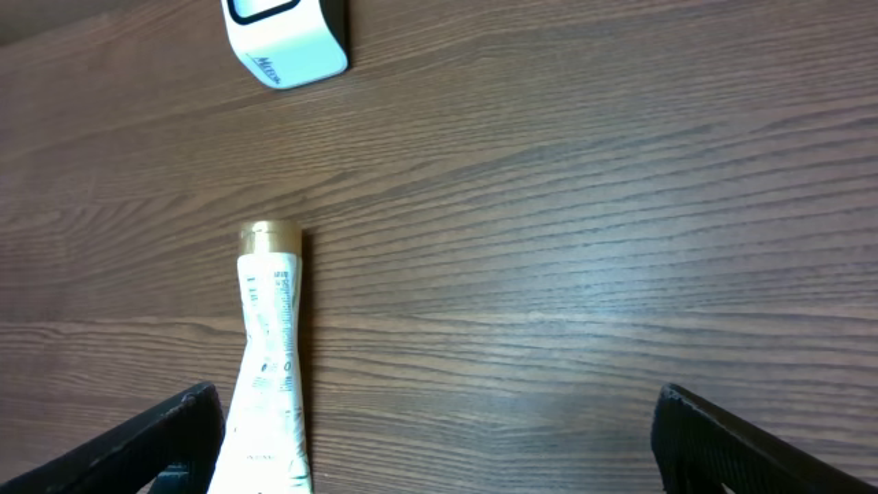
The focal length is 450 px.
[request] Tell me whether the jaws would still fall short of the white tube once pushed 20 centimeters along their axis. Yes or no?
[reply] No.
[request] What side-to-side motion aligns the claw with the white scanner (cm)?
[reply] 12.2 to the left
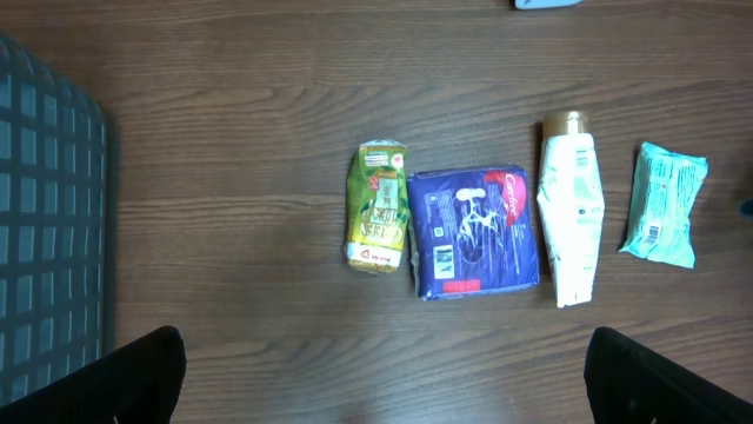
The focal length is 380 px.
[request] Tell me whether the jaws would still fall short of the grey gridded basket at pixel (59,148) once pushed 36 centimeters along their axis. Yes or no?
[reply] No.
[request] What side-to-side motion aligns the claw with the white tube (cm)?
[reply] 20.9 to the right
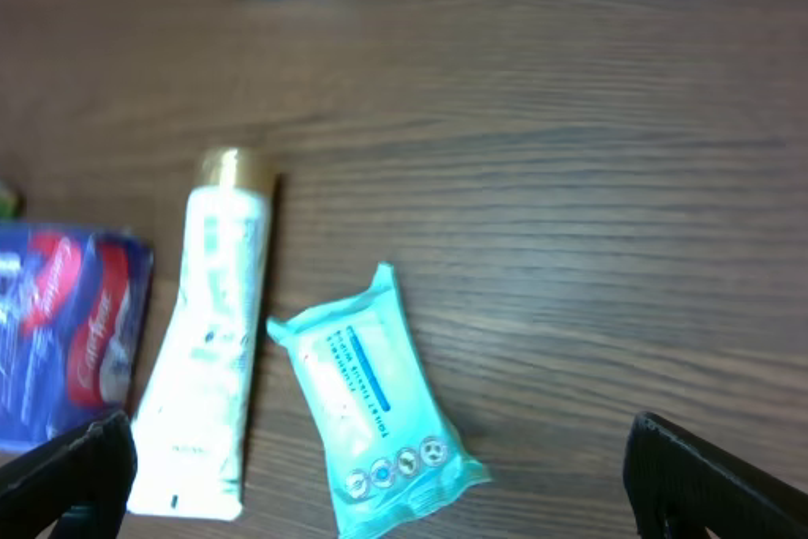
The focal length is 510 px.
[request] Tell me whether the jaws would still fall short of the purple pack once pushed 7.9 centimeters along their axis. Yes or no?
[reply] Yes.
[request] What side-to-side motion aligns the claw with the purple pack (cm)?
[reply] 19.4 to the left
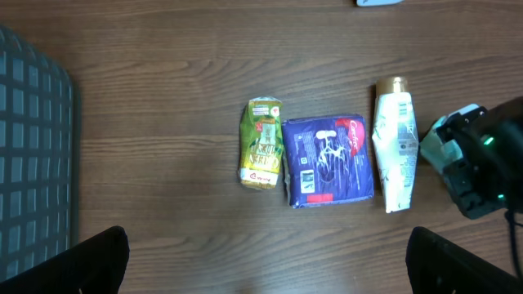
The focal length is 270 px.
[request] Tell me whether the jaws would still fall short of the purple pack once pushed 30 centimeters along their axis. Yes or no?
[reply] No.
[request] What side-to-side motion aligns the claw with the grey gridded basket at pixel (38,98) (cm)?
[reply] 26.5 to the left
